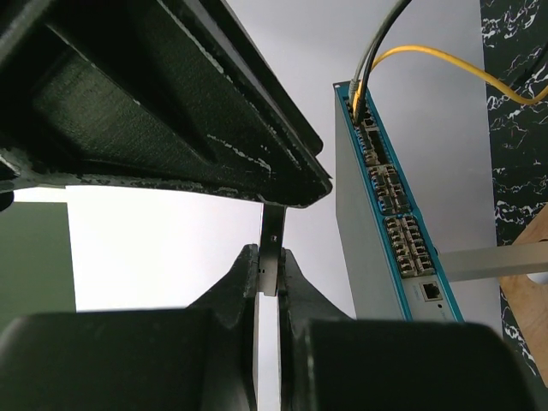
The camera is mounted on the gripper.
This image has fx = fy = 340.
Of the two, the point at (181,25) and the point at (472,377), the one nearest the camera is the point at (472,377).
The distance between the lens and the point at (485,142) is 0.677 metres.
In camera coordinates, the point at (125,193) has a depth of 0.741 metres.
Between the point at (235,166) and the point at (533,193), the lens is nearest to the point at (235,166).
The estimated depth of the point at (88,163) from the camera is 0.096 metres.
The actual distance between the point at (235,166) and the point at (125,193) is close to 0.718 metres.
